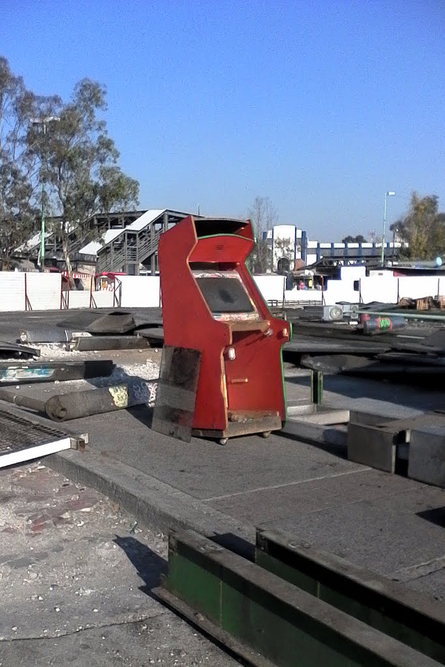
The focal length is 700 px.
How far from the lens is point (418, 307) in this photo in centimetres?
3033

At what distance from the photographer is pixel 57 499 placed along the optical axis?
18.4 ft

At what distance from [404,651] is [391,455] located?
323 centimetres

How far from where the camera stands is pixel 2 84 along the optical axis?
49.4m

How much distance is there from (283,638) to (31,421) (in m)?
4.92

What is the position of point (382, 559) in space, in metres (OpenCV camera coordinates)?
(0.95, 1.34, 4.12)

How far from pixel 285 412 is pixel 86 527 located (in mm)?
2699

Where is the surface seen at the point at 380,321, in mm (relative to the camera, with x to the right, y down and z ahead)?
(4004, -305, 17625)

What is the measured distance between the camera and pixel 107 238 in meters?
62.1

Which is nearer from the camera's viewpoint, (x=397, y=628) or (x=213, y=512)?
(x=397, y=628)

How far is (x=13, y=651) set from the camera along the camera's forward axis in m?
3.37

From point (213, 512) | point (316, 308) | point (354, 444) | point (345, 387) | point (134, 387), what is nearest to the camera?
point (213, 512)

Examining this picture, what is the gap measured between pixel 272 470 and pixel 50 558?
7.21 ft

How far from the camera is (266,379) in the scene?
281 inches

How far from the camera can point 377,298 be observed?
3728 cm

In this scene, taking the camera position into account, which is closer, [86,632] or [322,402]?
[86,632]

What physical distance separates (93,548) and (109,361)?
6764 millimetres

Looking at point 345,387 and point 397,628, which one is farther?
point 345,387

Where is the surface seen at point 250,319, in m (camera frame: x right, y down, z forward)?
(0.28, -0.14, 6.99)

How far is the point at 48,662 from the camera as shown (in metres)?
3.27

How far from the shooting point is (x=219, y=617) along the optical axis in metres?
3.47

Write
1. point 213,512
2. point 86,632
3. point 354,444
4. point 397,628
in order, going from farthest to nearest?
point 354,444
point 213,512
point 86,632
point 397,628

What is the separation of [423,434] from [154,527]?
2.16 metres
